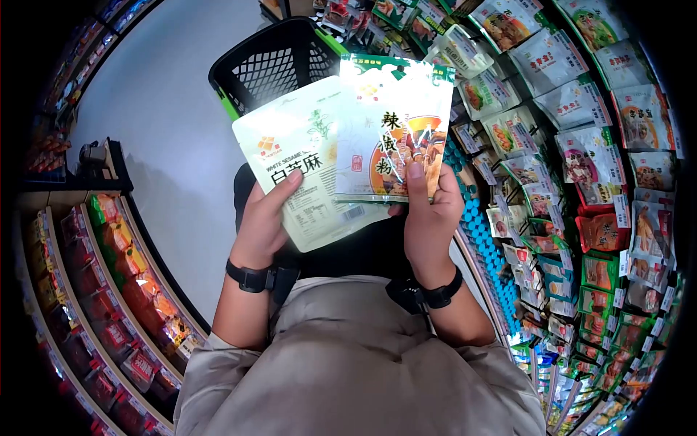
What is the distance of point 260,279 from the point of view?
11.24 inches

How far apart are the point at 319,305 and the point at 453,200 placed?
247 millimetres

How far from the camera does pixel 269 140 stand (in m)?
0.229

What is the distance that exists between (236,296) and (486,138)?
2.603ft

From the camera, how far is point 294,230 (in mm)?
281

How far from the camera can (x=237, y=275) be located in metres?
0.277

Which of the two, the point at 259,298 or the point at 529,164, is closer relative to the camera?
the point at 259,298

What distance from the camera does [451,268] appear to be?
0.868 ft

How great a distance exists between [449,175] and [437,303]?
0.561 feet

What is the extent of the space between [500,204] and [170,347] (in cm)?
158.3

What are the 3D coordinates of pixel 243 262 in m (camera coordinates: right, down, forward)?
(-0.140, 0.054, 0.271)

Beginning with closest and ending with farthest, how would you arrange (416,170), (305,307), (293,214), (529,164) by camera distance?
1. (416,170)
2. (293,214)
3. (305,307)
4. (529,164)

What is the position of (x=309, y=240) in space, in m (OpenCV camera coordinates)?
(-0.052, 0.025, 0.290)

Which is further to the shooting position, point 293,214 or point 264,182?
point 293,214

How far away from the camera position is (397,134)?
21.5cm

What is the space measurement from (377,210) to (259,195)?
0.488 ft

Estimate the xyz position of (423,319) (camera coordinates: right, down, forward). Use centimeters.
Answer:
(13.9, 18.2, 37.5)

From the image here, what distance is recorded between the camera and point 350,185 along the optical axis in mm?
248

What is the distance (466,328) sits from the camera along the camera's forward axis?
0.909ft

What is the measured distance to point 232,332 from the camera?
272 millimetres

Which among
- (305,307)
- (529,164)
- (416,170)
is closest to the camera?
(416,170)

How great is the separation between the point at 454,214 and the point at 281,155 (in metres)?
0.209
